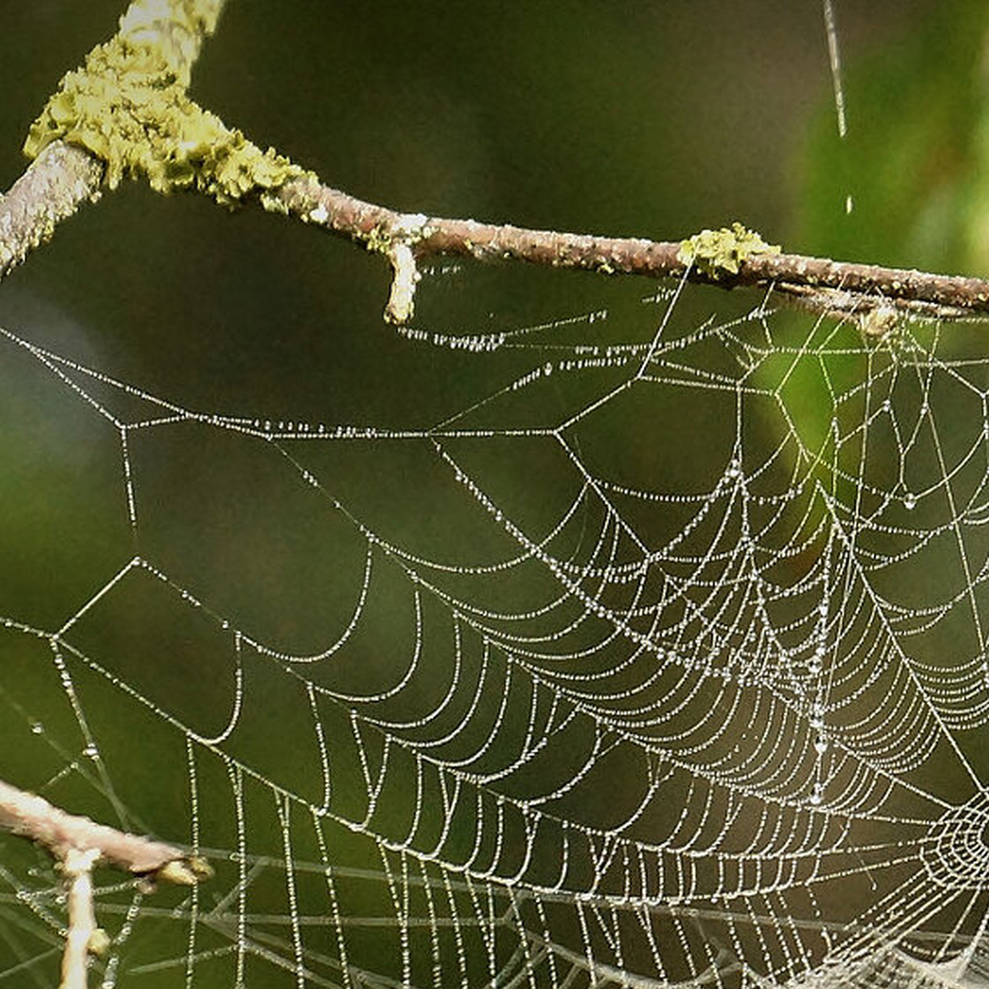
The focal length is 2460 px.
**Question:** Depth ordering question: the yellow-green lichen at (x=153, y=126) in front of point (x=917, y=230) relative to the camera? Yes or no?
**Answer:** yes

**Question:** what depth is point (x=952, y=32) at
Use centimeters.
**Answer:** 49.1 centimeters

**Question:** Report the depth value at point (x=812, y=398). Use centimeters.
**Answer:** 48.3 centimeters

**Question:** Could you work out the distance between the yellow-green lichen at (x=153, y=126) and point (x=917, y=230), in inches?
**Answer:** 6.2 inches

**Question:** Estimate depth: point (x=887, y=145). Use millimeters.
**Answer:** 487 millimeters

